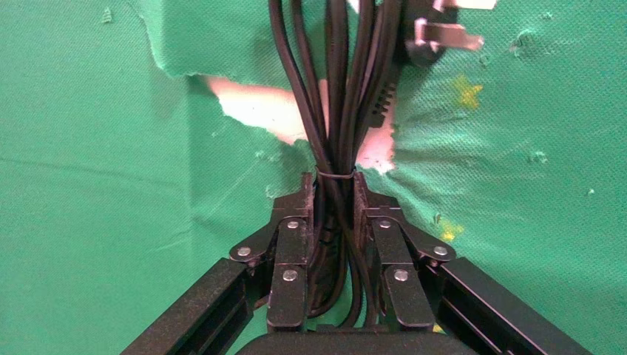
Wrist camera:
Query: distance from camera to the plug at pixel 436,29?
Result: roughly 5.2 in
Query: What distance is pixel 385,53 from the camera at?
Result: roughly 5.3 in
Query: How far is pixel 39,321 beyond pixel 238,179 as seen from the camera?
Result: roughly 2.8 in
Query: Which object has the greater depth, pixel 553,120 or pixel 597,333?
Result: pixel 597,333
